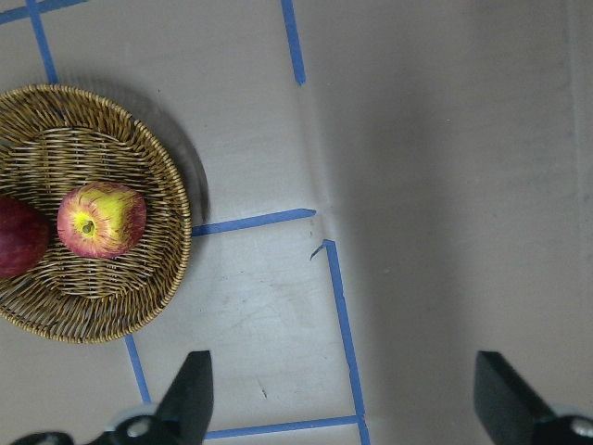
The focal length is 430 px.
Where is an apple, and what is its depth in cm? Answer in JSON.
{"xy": [102, 215], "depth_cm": 36.5}
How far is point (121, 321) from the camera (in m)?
0.43
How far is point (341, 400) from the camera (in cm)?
46.7
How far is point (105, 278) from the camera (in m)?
0.45
